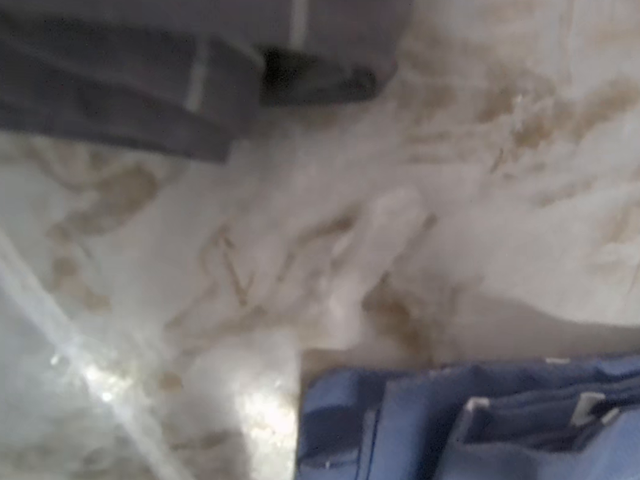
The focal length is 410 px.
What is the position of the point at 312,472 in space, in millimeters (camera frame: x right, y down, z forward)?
(-2, 53, 95)

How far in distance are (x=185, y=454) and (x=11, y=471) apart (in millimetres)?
33

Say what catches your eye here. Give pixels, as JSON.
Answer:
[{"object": "grey folded cloth", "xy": [62, 7]}]

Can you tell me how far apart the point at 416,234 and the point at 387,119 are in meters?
0.02

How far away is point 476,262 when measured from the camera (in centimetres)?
9.2

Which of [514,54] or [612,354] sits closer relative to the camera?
[514,54]

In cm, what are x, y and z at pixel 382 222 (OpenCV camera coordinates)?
(1.4, -0.3, 8.7)

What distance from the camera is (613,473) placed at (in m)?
0.10

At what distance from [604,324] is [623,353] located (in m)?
0.01

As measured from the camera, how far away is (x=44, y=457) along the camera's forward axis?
92 millimetres

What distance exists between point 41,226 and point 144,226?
16 millimetres

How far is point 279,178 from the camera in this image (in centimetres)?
8.3

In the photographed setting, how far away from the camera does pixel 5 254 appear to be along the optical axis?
0.267 feet

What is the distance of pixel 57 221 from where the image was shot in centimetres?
8.1

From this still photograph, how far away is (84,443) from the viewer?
9.2cm

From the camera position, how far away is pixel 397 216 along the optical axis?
0.09 meters
